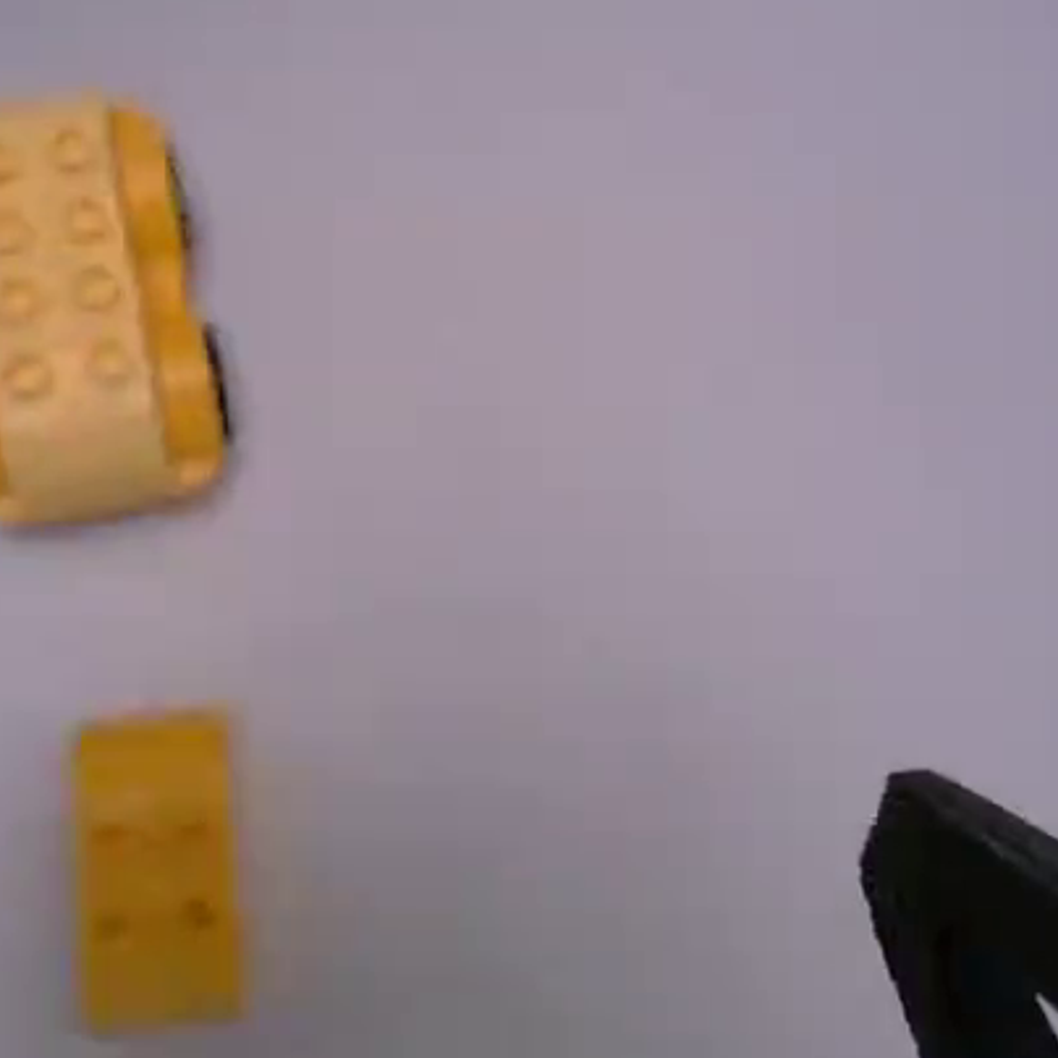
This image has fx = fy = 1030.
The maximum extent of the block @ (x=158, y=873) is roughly 0.062 m.
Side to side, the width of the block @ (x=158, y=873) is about 0.032 m.
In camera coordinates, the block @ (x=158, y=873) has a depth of 0.208 m.
